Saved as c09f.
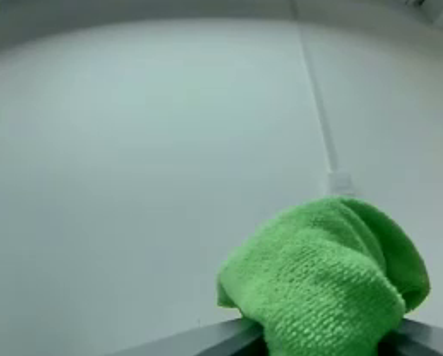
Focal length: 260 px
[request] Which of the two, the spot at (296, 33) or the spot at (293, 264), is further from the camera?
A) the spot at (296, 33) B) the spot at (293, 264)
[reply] A)
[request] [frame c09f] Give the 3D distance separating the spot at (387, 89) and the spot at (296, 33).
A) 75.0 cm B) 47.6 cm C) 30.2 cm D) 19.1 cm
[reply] B)
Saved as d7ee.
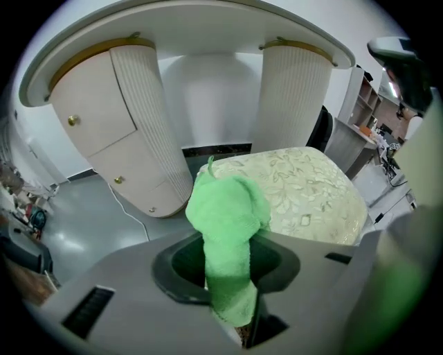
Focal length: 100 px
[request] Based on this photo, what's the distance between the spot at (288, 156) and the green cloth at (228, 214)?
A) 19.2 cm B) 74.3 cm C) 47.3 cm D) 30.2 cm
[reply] A)
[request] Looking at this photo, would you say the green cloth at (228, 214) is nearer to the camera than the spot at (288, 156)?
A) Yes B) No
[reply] A)
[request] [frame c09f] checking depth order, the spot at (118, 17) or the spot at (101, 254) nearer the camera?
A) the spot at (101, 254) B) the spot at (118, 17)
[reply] A)
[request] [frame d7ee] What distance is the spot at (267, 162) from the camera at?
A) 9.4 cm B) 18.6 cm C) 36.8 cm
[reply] B)
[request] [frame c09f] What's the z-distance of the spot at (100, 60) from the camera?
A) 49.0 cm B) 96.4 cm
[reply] B)
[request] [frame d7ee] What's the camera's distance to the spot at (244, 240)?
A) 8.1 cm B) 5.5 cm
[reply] A)
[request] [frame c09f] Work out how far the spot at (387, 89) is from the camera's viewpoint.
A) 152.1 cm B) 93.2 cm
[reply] B)
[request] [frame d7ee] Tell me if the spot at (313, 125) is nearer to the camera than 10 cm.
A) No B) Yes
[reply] A)
